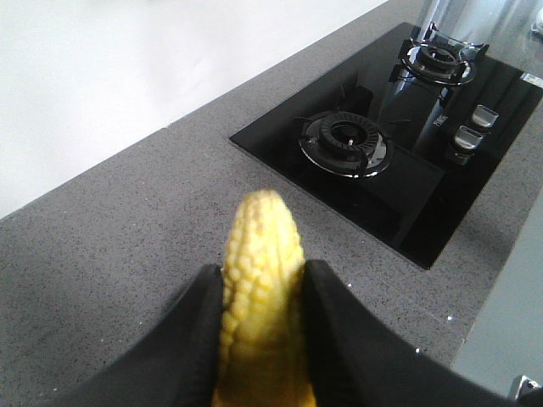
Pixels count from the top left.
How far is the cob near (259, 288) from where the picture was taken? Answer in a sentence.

The camera is 103 mm from the cob near (259, 288).

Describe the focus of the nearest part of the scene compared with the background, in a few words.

Blurry up close, sharper background

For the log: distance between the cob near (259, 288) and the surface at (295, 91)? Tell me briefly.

Best guess: 801 mm.

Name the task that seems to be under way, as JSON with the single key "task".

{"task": "holding or moving a corn cob over a kitchen counter"}

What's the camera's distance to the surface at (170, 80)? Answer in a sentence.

The camera is 713 mm from the surface at (170, 80).

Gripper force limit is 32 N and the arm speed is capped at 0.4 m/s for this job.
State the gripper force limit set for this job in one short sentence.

The gripper force limit is 32 N.

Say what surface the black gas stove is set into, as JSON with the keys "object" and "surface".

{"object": "black gas stove", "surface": "grey speckled countertop"}

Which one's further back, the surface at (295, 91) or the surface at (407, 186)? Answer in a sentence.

The surface at (295, 91) is more distant.

